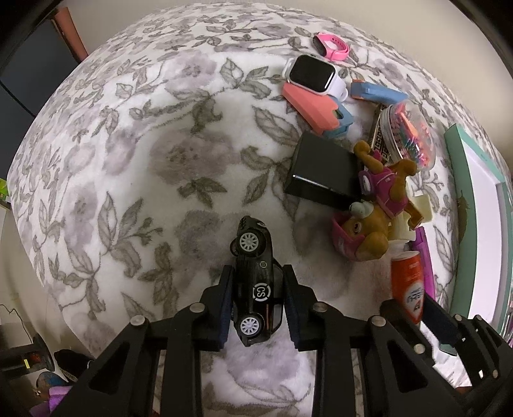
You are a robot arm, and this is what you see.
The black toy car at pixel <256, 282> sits 3.8 in from the camera.
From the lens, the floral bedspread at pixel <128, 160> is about 5.9 in away.
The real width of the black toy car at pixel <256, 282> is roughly 1.1 in.
